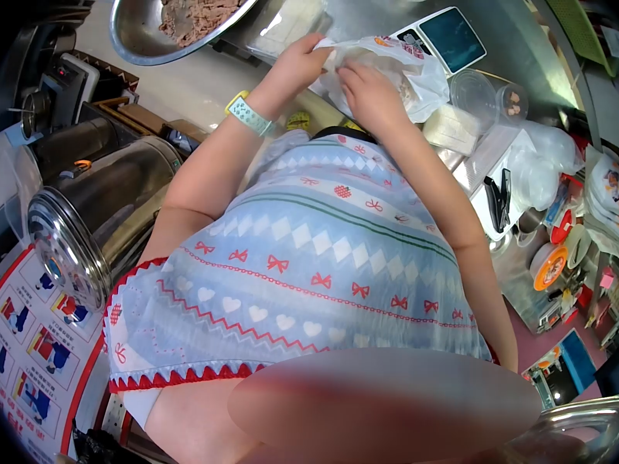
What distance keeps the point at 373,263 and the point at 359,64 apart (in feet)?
1.03

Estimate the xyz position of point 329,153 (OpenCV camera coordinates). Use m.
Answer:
(0.032, -0.128, 0.372)

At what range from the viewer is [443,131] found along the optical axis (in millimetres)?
443

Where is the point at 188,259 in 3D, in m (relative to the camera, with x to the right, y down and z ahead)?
(-0.103, 0.023, 0.182)

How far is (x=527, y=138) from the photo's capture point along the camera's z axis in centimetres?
34.1

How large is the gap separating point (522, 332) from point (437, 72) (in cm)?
163.6

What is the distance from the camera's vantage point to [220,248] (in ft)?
0.66

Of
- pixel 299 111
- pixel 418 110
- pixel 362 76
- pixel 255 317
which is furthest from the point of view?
pixel 299 111

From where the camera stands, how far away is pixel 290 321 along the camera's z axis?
16.8 centimetres

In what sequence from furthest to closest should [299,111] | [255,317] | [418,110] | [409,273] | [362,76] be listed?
[299,111] → [418,110] → [362,76] → [409,273] → [255,317]

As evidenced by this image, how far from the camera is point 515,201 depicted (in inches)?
15.90

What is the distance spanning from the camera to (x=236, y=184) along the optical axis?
0.31m

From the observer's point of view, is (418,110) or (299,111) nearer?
(418,110)

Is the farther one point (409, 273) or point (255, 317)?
point (409, 273)

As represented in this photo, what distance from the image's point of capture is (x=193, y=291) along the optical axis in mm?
164

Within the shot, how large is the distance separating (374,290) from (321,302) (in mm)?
49

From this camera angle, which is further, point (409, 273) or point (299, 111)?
point (299, 111)

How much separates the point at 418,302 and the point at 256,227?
16.0 centimetres

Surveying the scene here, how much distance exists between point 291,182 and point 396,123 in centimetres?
19.2

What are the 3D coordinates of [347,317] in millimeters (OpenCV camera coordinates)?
(30, 68, 179)

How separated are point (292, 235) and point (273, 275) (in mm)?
39

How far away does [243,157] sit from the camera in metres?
0.30

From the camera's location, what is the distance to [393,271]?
8.09 inches
